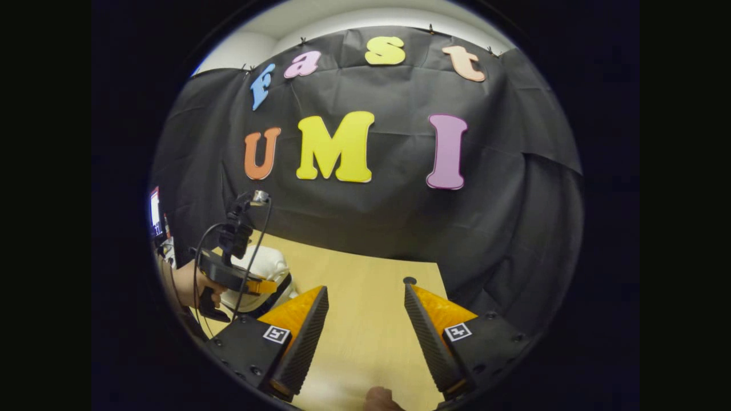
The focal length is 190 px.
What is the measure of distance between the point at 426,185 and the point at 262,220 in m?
0.939

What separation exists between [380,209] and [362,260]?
0.286 m

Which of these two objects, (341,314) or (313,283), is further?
(313,283)

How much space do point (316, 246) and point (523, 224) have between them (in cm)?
103.1

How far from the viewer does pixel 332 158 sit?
73.8 cm

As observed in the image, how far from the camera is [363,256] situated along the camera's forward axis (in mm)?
878

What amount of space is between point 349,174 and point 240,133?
2.810 feet

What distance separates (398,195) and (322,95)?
0.628 meters

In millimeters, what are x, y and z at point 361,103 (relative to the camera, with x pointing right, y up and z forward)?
(-2, 555, 628)

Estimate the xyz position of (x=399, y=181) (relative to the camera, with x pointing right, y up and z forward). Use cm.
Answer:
(14.1, 17.6, 68.7)

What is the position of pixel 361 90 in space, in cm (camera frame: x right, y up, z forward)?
(-0.5, 63.3, 60.7)

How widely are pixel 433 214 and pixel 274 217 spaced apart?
31.48 inches

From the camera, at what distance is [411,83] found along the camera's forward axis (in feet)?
1.797

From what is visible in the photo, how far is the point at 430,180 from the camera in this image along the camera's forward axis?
0.665 metres

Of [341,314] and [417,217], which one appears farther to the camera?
[417,217]

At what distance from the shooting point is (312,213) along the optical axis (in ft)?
2.800

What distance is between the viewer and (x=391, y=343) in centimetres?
40.8

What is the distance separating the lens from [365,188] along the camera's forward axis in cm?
73.7

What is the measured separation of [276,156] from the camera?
33.28 inches

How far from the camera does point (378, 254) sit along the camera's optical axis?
33.78 inches
